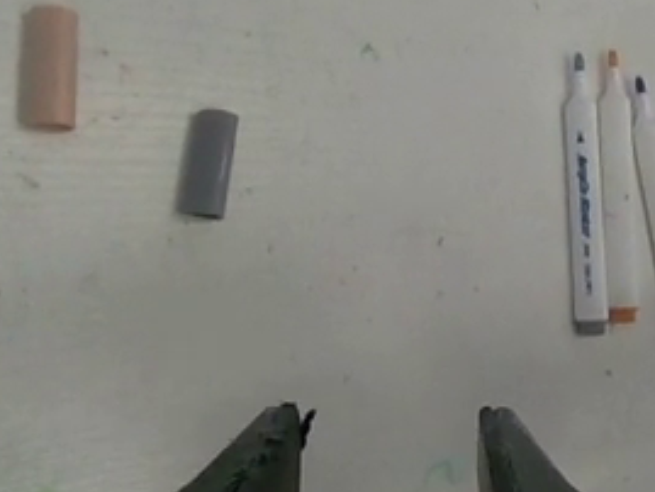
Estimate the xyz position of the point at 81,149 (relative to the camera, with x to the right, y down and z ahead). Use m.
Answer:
(-0.064, -0.025, 0.261)

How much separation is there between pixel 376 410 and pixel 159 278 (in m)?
0.09

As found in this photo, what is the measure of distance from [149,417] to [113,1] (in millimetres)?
114

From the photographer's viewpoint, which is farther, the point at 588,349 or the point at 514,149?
the point at 588,349

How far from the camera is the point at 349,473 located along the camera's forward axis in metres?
0.31

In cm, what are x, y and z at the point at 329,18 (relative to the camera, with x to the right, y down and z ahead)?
(0.1, -7.3, 30.6)

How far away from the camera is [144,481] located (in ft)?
0.89

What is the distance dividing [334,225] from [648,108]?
0.546 feet

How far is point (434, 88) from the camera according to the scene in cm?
33.1

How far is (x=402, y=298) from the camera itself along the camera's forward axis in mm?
322

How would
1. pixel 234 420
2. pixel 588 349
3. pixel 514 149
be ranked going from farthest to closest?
pixel 588 349 > pixel 514 149 > pixel 234 420

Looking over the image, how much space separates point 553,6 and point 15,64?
209 mm

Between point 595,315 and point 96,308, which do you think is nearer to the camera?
point 96,308

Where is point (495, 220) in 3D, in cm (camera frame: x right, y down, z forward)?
(6.2, -0.9, 34.7)

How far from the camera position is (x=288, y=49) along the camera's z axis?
0.975ft

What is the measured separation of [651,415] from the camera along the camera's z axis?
15.80 inches

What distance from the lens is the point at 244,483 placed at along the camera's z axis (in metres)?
0.11

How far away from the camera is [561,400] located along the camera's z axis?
14.46 inches

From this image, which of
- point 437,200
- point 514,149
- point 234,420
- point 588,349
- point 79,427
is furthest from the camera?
point 588,349

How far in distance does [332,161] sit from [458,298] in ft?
0.23

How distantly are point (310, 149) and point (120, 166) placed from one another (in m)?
0.06

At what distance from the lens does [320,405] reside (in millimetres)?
303
